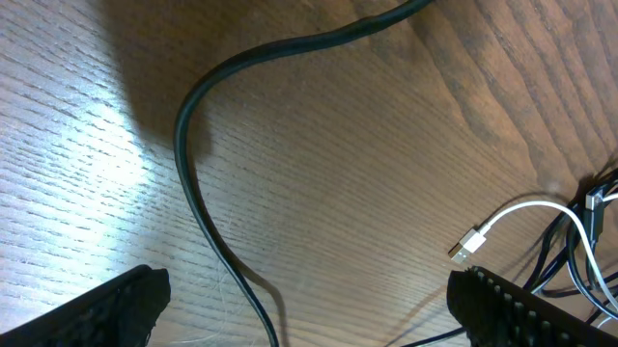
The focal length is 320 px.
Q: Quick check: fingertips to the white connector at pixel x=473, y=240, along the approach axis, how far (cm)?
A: ~10.6 cm
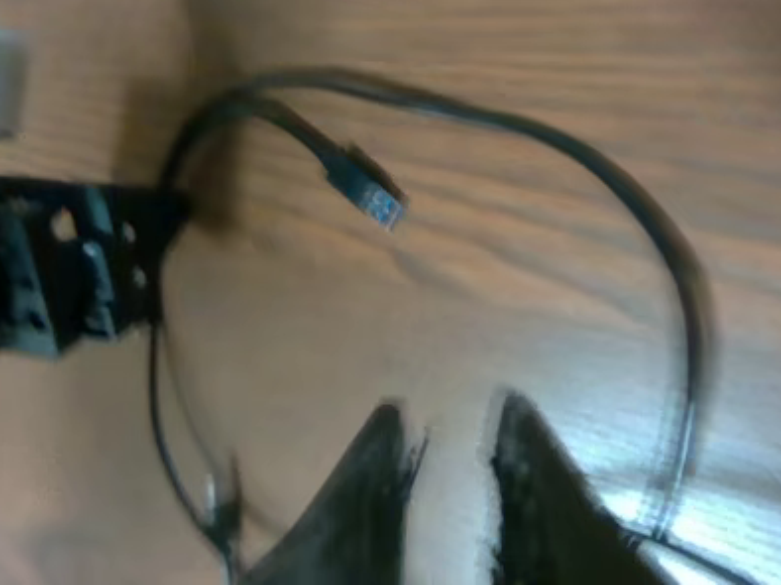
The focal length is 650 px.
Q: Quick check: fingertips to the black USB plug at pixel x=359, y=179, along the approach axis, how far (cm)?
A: ~18.5 cm
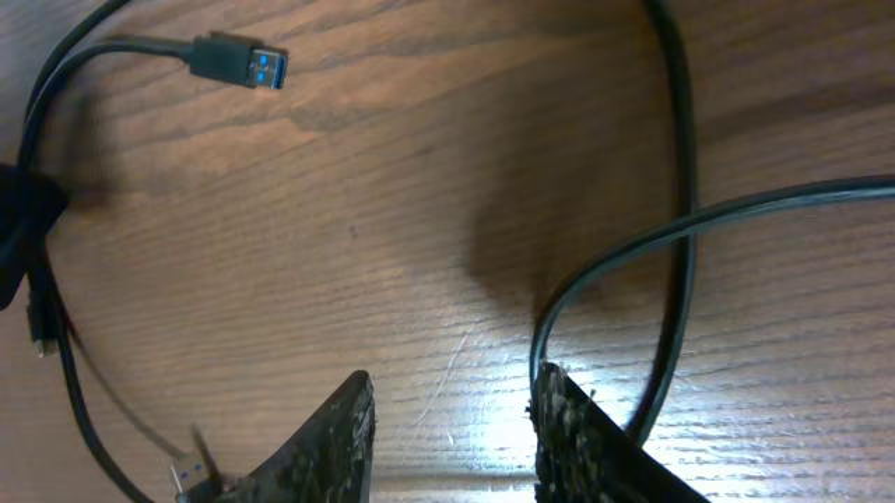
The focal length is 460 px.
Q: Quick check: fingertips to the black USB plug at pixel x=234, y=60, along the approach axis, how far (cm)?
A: ~10.8 cm
